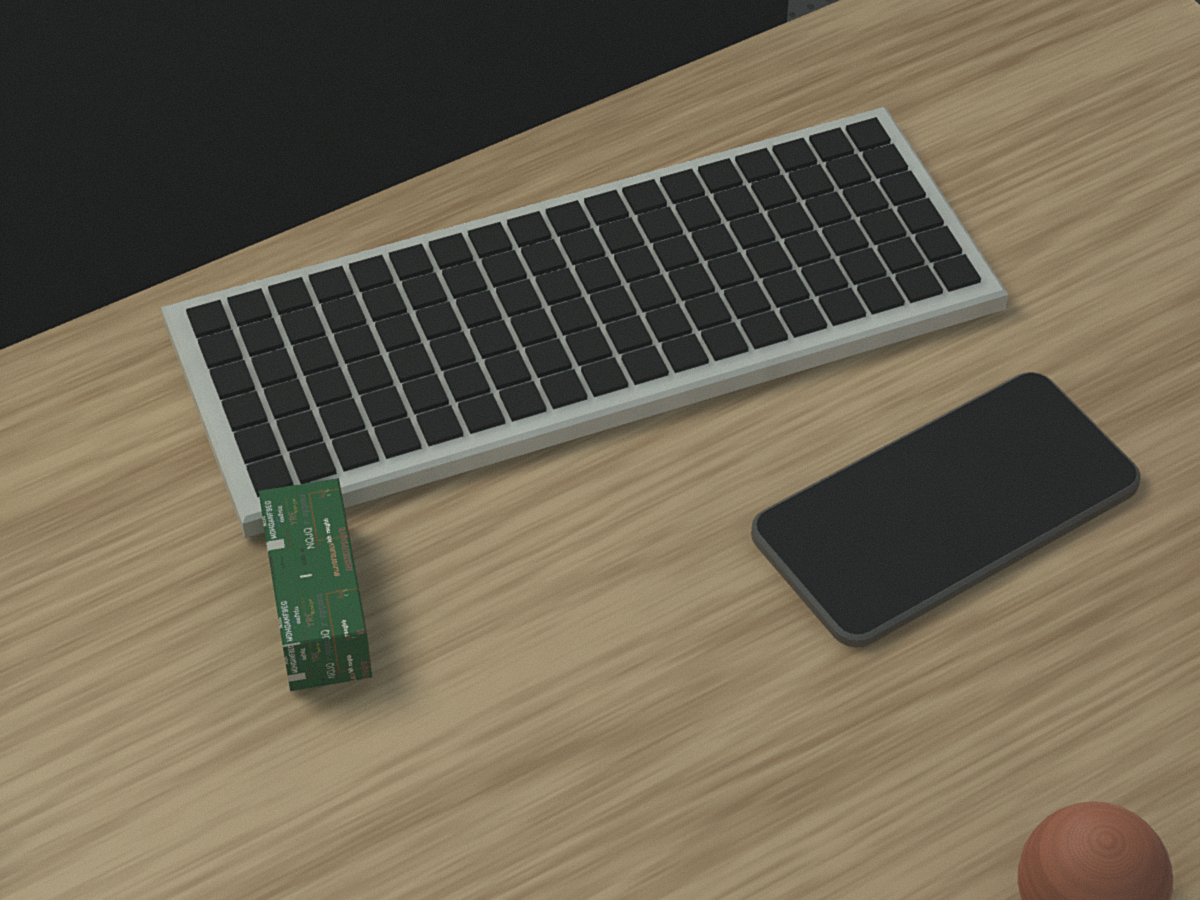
Input: Camera distance of the box at (315, 585)? Tell me briefly.
Output: Maybe 102.7 centimetres.
Input: Guess how far the keyboard at (576, 314) is from the lens. Tell me briefly.
Output: Depth: 114.0 centimetres.
Input: How far are the phone at (943, 508) and the box at (315, 585) from each other? Tell me briefly.
Output: Straight line: 26.7 centimetres.
